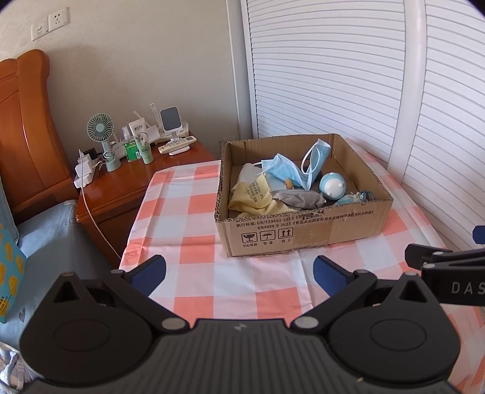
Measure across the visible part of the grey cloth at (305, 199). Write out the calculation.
Real size ≈ 8.4 cm
Endpoints: (272, 197), (325, 201)
Apparent size = √((325 − 272)² + (201 − 197)²) = 53 px
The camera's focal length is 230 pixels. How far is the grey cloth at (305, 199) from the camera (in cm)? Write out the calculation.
Depth = focal length × real size ÷ apparent size = 230 × 8.4 ÷ 53 = 36.5 cm
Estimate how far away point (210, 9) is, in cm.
70.3
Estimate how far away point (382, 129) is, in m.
0.476
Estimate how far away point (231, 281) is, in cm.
30.0
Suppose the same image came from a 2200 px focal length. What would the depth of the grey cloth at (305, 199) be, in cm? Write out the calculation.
Depth = focal length × real size ÷ apparent size = 2200 × 8.4 ÷ 53 = 348.7 cm
